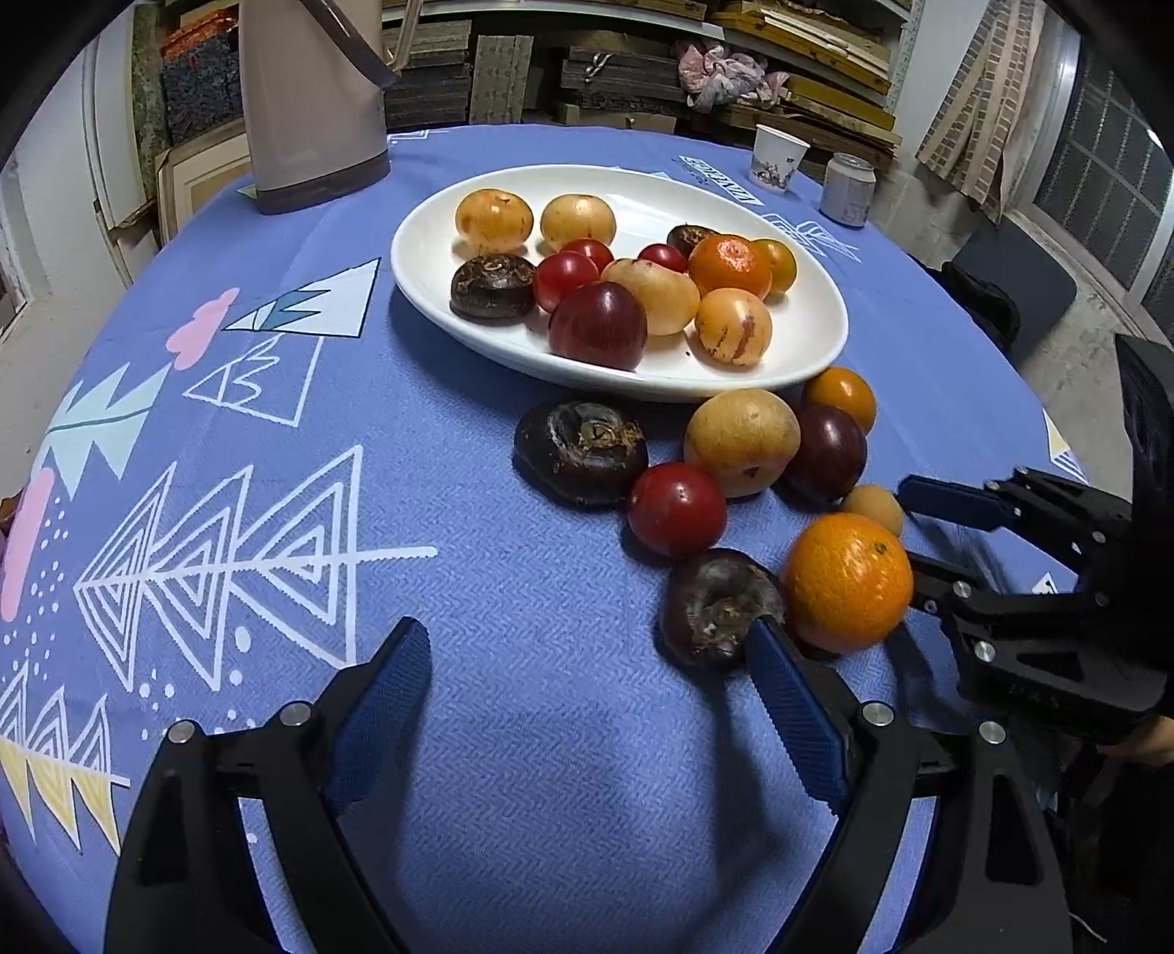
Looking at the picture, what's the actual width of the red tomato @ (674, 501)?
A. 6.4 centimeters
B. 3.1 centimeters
B
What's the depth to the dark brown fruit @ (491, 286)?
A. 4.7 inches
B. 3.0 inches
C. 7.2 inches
C
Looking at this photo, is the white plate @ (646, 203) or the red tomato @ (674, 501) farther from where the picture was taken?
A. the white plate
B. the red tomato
A
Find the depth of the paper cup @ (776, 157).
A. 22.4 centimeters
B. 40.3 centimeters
B
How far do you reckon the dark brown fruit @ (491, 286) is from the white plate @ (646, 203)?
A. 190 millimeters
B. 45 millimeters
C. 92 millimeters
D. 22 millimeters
A
